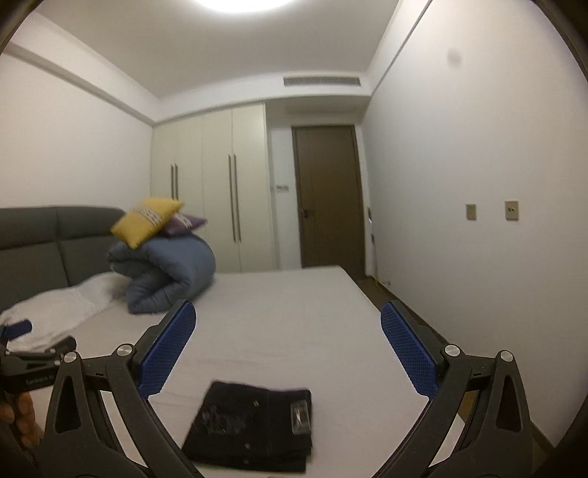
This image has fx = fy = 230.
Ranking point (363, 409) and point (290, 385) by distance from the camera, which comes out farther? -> point (290, 385)
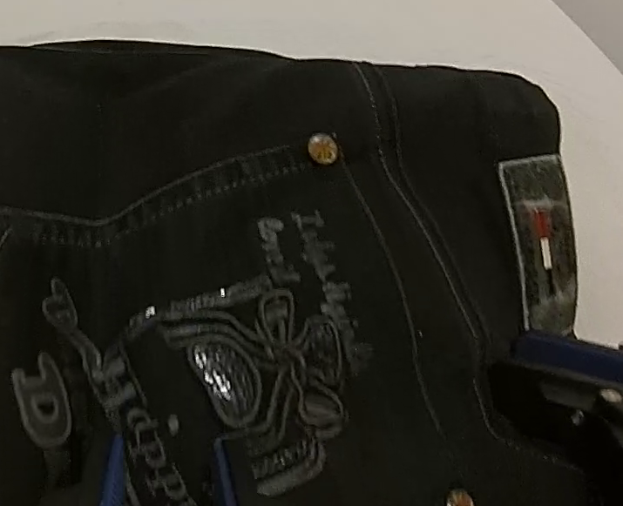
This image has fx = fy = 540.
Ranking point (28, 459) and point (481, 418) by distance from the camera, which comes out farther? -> point (481, 418)
